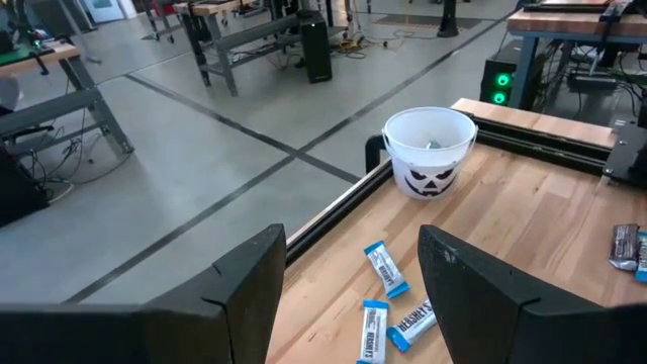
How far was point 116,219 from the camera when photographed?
2.05 meters

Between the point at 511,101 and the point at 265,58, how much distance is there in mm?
3342

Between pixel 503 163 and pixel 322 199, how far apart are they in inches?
54.01

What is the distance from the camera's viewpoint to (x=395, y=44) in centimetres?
405.4

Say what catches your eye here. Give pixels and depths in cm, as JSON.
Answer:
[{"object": "blue-and-white candy bar", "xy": [413, 326], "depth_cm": 39.9}]

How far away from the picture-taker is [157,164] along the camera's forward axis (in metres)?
2.53

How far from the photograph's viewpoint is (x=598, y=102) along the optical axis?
7.309 feet

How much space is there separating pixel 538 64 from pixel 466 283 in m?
2.14

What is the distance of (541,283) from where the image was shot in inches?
2.65

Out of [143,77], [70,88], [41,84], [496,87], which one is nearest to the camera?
[496,87]

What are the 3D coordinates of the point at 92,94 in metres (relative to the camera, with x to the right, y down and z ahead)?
(-1.768, -0.684, 2.454)

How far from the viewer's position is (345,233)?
21.49 inches

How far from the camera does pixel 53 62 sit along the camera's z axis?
7.025 feet

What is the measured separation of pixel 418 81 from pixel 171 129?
234.6cm

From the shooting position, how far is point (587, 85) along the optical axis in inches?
87.52

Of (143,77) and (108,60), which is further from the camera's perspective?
(108,60)

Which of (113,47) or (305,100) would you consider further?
(113,47)

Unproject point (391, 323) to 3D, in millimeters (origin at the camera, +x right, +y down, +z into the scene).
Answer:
(84, 176, 415)
